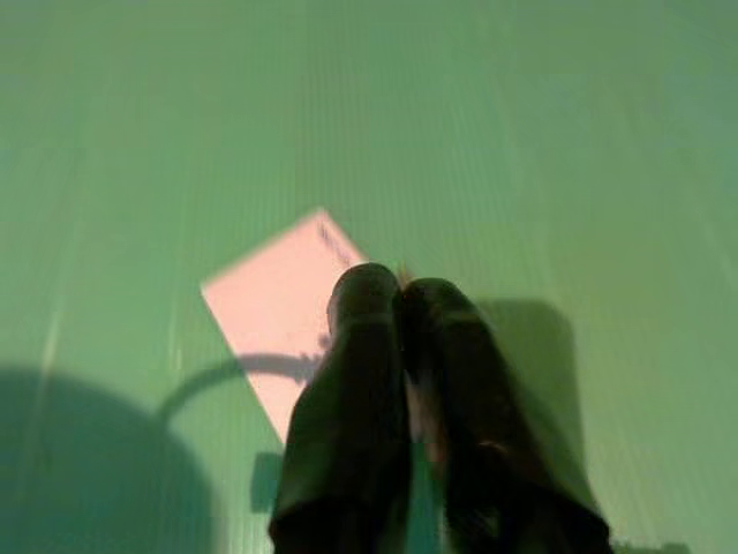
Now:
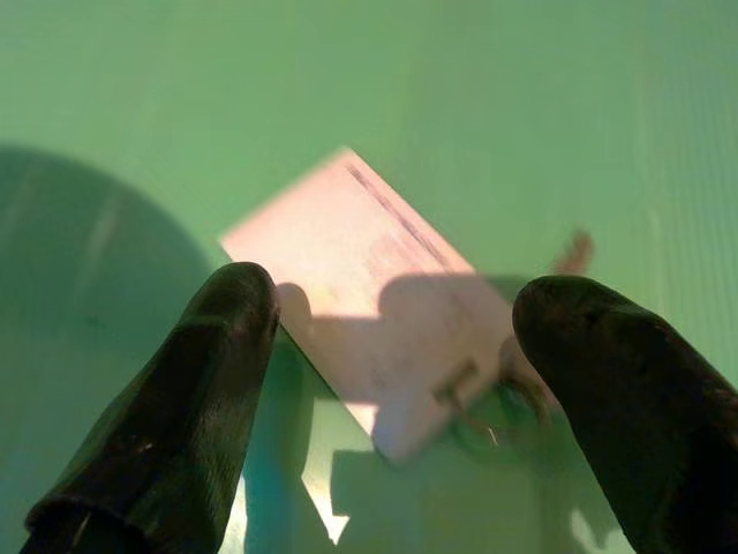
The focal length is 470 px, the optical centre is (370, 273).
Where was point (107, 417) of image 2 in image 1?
on the gripper
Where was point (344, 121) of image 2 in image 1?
[220, 241]
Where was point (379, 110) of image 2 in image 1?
[251, 222]
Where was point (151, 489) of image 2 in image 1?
on the gripper
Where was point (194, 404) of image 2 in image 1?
on the gripper
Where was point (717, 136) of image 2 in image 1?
[556, 174]
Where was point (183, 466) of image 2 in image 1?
on the gripper
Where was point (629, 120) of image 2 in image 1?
[477, 177]
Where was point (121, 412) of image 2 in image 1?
on the gripper
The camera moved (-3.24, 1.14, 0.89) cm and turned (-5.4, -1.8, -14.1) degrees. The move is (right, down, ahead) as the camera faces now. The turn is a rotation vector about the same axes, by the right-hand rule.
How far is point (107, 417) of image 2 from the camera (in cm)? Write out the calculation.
In image 1: it moves with the camera, so can't triangulate
Depth by eye ≈ 6.1 cm
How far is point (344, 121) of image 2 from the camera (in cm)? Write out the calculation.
In image 1: (220, 241)
Lens distortion: small
Without the rotation = (220, 241) rotated by (5.4, 1.8, 14.1) degrees = (252, 163)
Shift in x = 252 − 344 = -92 px
Pixels from centre = 252 − 370 = -118 px
Depth = (focal length × move right − pixels from centre × move ahead) / shift = (470 × (-3.24) − (-118) × 0.89) / (-92) = (-1522.8 − (-105.02)) / (-92) = -1417.78 / (-92) = 15.4 cm
